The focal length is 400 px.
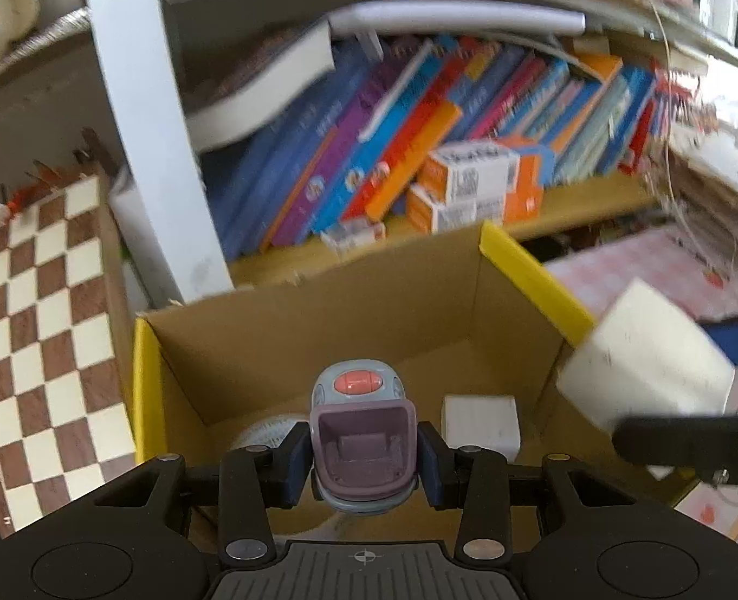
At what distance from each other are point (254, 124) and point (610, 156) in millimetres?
525

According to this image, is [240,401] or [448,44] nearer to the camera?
[240,401]

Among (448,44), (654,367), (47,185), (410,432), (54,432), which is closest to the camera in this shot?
(654,367)

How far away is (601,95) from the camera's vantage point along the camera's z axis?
0.425m

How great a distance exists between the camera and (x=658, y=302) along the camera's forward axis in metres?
0.108

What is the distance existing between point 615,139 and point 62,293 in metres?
0.690

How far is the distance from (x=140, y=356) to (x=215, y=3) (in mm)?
437

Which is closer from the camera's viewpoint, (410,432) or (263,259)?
(410,432)

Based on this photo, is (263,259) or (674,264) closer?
(263,259)

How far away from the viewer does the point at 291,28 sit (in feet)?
0.894

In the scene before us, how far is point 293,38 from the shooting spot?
244mm

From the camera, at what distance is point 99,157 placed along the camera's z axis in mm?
352

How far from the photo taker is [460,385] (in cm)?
31.0

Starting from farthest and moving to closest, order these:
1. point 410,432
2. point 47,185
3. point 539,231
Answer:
1. point 539,231
2. point 47,185
3. point 410,432

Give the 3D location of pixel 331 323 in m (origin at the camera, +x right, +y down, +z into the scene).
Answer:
(-0.025, 0.016, 0.271)

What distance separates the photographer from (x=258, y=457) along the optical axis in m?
0.099

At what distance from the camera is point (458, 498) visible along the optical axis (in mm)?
90

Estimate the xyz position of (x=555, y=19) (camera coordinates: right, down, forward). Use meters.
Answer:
(0.146, -0.226, 0.238)

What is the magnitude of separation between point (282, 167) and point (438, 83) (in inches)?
6.70

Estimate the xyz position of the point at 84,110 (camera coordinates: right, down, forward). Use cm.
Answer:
(-34.9, -24.4, 36.8)

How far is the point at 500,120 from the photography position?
393 millimetres

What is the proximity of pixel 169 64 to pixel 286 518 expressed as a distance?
28.7 cm

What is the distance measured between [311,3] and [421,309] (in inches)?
16.23
